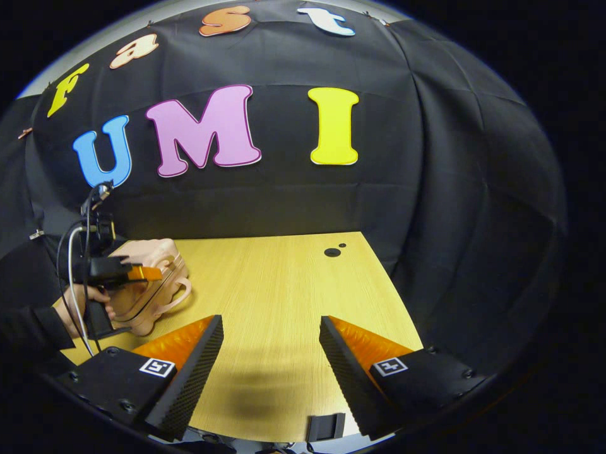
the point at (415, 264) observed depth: 792 mm
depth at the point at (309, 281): 554 mm
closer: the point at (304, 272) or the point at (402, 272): The point at (304, 272)
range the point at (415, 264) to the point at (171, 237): 1096 mm
